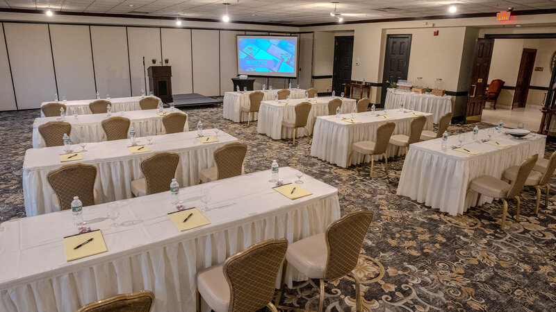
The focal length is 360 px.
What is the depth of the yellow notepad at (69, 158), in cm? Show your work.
Edge pixels: (59, 158), (82, 156)
Actual size ≈ 27.9 cm
Size in the image = √((82 - 59)² + (158 - 156)²) = 23 px
Depth = focal length · actual size / size in the image = 360 · 27.9 / 23 = 436.7 cm
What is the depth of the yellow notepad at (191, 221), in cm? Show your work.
Edge pixels: (168, 214), (210, 223)
Actual size ≈ 34.0 cm
Size in the image = √((210 - 168)² + (223 - 214)²) = 43 px
Depth = focal length · actual size / size in the image = 360 · 34.0 / 43 = 284.7 cm
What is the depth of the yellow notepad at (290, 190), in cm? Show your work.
Edge pixels: (272, 188), (312, 194)
Actual size ≈ 37.7 cm
Size in the image = √((312 - 272)² + (194 - 188)²) = 40 px
Depth = focal length · actual size / size in the image = 360 · 37.7 / 40 = 339.3 cm
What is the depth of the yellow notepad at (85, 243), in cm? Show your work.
Edge pixels: (64, 250), (104, 240)
Actual size ≈ 28.0 cm
Size in the image = √((104 - 64)² + (250 - 240)²) = 41 px
Depth = focal length · actual size / size in the image = 360 · 28.0 / 41 = 245.9 cm
